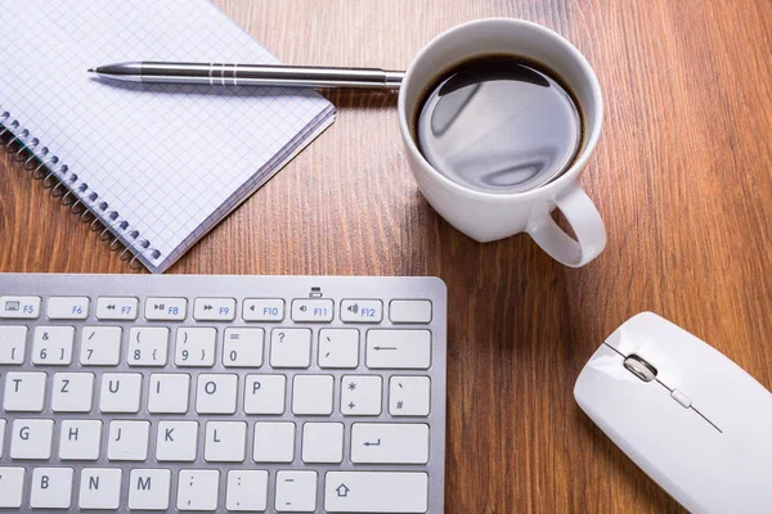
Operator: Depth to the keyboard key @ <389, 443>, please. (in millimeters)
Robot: 449 millimeters
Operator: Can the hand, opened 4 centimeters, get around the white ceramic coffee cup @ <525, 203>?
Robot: No
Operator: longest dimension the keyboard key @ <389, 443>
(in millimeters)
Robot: 29 millimeters
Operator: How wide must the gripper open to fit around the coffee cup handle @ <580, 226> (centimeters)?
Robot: 2.6 centimeters
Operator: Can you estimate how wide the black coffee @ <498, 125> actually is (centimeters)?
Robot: 6.5 centimeters
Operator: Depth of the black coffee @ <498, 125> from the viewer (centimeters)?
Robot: 46.6 centimeters
